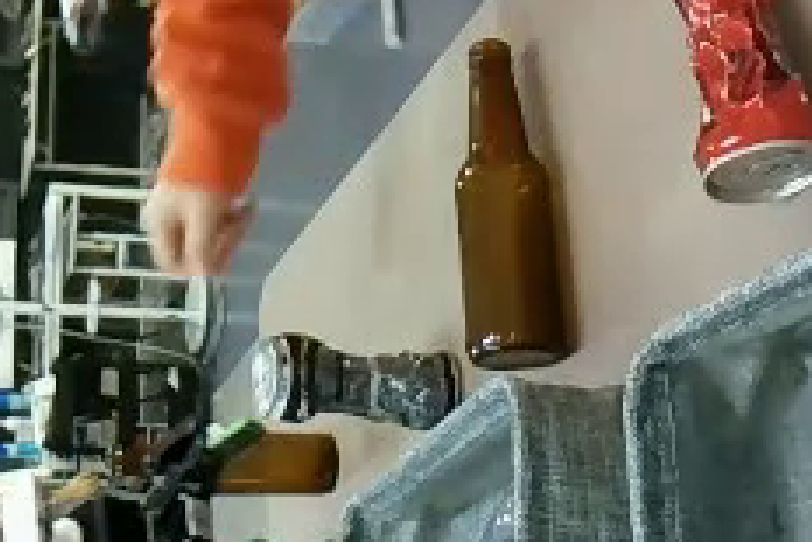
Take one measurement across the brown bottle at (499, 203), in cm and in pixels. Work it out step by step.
Physical size ~ 5.1 cm
Edge pixels: (460, 207), (551, 200)
Size in pixels = sqrt((551 - 460)**2 + (207 - 200)**2) = 91 px
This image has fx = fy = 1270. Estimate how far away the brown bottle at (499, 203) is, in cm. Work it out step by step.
Distance from the camera = focal length * physical size / size in pixels = 1270 * 5.1 / 91 = 71.2 cm
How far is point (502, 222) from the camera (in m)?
0.687
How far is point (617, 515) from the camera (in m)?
0.513
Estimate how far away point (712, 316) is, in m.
0.416
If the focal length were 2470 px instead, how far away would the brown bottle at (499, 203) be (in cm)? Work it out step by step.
Distance from the camera = focal length * physical size / size in pixels = 2470 * 5.1 / 91 = 138.4 cm
